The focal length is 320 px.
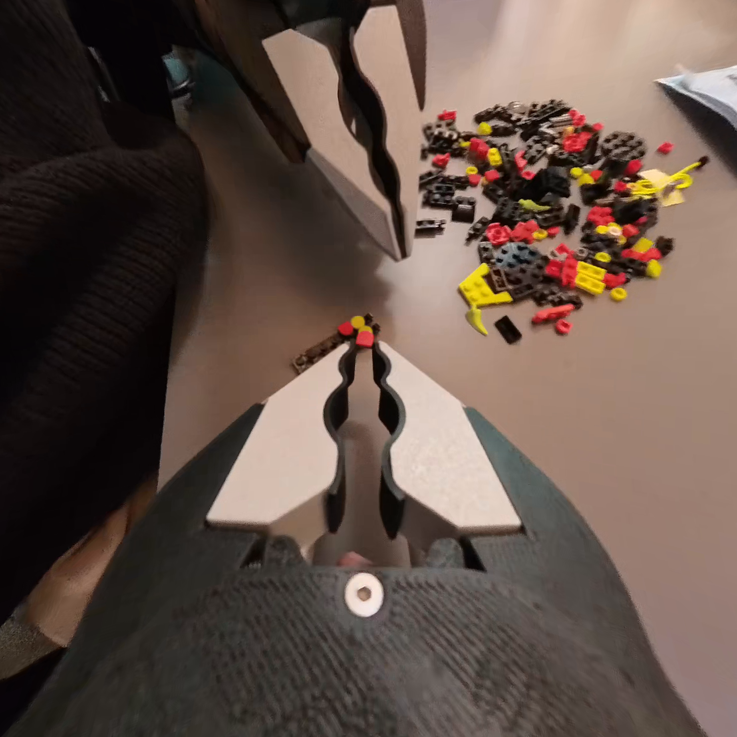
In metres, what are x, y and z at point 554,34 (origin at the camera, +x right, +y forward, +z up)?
(0.175, 0.310, 0.316)

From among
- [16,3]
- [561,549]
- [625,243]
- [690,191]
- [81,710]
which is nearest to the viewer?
[81,710]

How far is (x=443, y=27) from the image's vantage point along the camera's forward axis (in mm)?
319

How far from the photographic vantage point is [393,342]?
19.4cm

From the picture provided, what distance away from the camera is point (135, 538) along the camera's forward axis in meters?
0.06

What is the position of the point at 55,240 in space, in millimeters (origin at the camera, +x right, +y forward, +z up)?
(-133, 136, 54)

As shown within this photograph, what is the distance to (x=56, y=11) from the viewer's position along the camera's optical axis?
153 millimetres

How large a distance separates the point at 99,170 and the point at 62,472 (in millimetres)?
142

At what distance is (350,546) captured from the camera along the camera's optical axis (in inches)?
6.04

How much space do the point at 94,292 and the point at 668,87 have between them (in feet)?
1.48

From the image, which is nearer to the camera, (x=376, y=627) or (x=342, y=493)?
(x=376, y=627)

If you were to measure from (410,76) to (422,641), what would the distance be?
0.656 feet

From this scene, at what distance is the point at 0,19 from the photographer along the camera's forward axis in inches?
5.28

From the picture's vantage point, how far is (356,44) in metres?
0.14

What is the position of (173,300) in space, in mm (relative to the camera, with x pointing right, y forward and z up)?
(-127, 209, 44)

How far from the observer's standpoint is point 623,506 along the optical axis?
0.519ft

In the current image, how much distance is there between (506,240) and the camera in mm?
216

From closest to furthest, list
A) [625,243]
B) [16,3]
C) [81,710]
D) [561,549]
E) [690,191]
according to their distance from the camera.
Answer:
1. [81,710]
2. [561,549]
3. [16,3]
4. [625,243]
5. [690,191]

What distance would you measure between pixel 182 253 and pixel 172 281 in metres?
0.02

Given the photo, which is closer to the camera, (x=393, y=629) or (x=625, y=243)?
(x=393, y=629)

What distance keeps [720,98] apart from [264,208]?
348 millimetres

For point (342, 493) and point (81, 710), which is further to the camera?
point (342, 493)

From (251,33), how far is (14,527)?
0.23 metres
